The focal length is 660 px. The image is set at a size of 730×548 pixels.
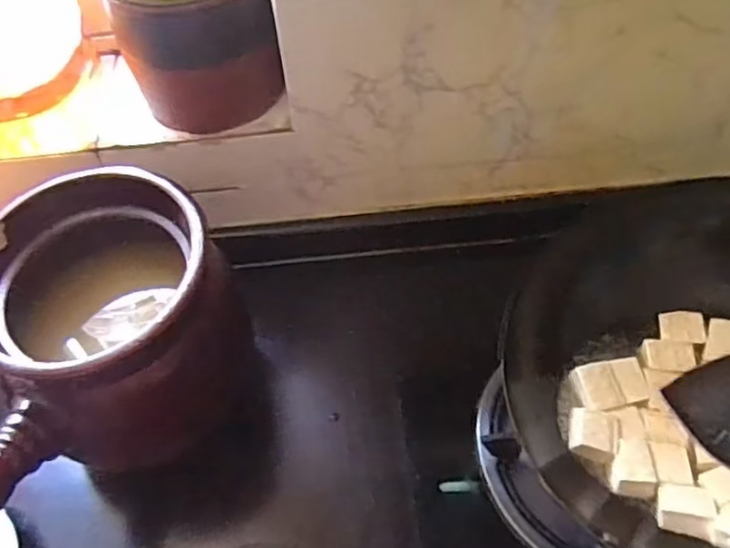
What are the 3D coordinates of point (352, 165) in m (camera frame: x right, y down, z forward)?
(-0.014, -0.110, 0.668)

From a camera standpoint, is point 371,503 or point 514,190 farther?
point 514,190

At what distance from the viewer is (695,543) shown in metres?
0.500

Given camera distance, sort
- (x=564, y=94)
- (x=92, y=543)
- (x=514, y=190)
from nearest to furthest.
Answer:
(x=92, y=543) < (x=564, y=94) < (x=514, y=190)

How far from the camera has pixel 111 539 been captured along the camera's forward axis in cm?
56.3

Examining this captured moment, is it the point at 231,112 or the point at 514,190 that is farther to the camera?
the point at 514,190

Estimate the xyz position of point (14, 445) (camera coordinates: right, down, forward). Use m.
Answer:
(-0.247, 0.120, 0.456)

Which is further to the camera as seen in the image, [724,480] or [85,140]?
[85,140]

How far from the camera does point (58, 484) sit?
0.565 m

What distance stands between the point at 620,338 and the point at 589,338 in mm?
37

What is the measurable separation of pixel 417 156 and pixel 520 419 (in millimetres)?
282

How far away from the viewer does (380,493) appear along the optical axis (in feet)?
1.957

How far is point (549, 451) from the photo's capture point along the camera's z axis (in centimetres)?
52.1

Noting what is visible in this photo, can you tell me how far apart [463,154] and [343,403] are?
0.273 m

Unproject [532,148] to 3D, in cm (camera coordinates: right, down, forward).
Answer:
(16.6, -12.6, 67.1)

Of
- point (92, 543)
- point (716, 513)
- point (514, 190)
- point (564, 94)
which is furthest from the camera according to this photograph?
point (514, 190)

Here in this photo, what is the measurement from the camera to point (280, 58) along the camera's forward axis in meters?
0.555

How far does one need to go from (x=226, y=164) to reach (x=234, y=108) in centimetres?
6.4

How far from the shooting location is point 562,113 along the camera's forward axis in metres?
0.638

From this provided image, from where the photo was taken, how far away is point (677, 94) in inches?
24.88

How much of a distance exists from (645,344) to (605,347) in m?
0.034

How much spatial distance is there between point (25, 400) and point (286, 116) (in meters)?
0.327

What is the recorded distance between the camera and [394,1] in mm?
519
